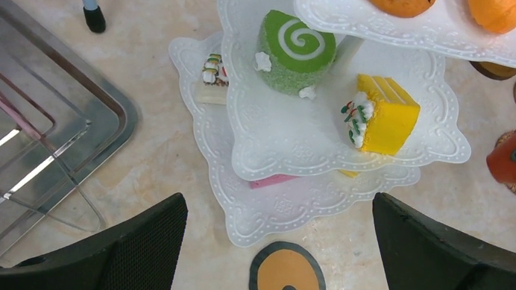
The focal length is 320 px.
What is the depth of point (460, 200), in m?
0.427
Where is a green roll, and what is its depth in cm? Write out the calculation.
Location: (299, 48)
Endpoints: (258, 41), (324, 72)
Apparent size = √((324 − 258)² + (72 − 41)²) = 73 px
Actual size ≈ 5.3 cm
Distance = focal length × actual size / apparent size = 320 × 5.3 / 73 = 23.2 cm
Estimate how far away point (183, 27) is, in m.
0.398
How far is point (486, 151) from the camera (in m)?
0.462
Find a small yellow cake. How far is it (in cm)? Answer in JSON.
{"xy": [382, 110], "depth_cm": 21.9}
